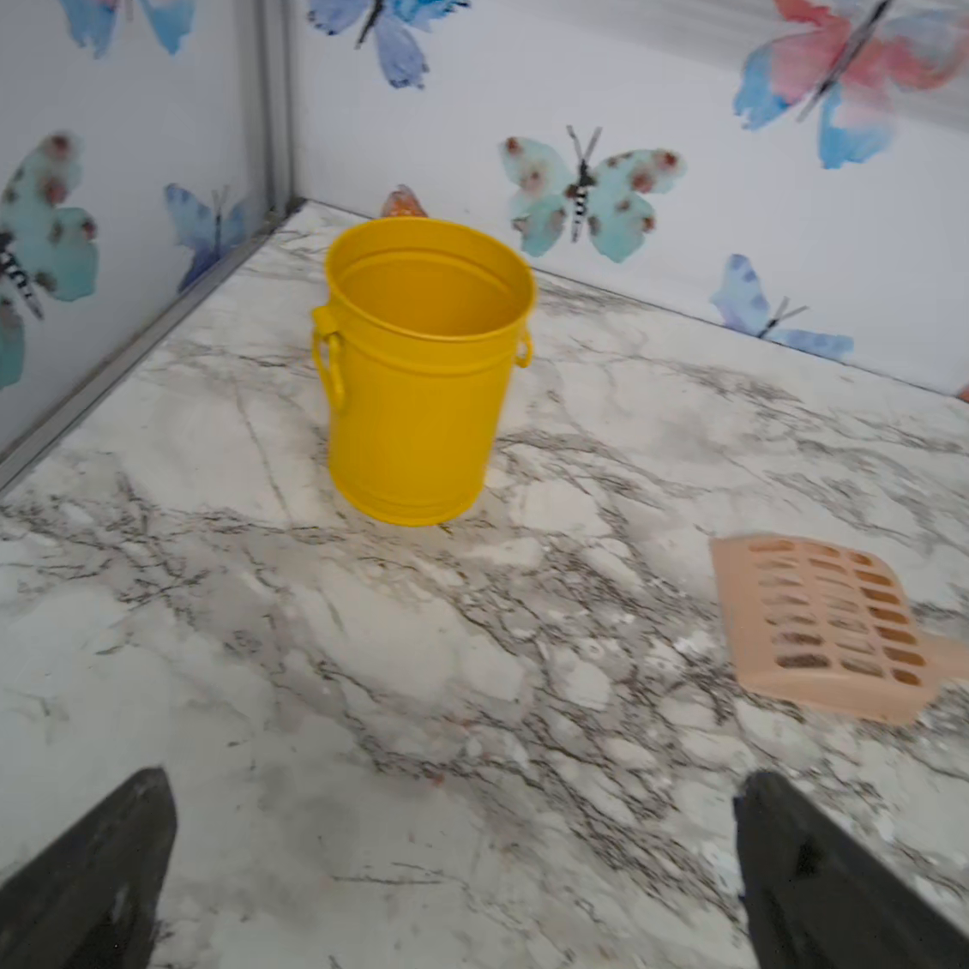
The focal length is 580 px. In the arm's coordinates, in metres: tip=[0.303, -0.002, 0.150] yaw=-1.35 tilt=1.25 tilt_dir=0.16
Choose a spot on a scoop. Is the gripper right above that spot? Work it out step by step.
Scoop: pixel (822, 630)
Going straight down, the gripper lands at: (377, 939)
Offset right in the picture: about 0.203 m
Offset up in the picture: about 0.111 m
Picture right, in the arm's axes = (cos(yaw), sin(yaw)) = (cos(-1.35), sin(-1.35)) = (0.219, -0.976)
Picture up, in the arm's axes = (-sin(yaw), cos(yaw)) = (0.976, 0.219)
Move = offset right * picture right + offset up * picture up = 0.203 * (0.219, -0.976) + 0.111 * (0.976, 0.219) = (0.153, -0.174) m
New position = tip + move = (0.303, -0.002) + (0.153, -0.174) = (0.456, -0.176) m
Length of the move = sqrt(0.153^2 + (-0.174)^2) = 0.232 m
Lined up (within 0.02 m)? 0.232 >= 0.02, so no
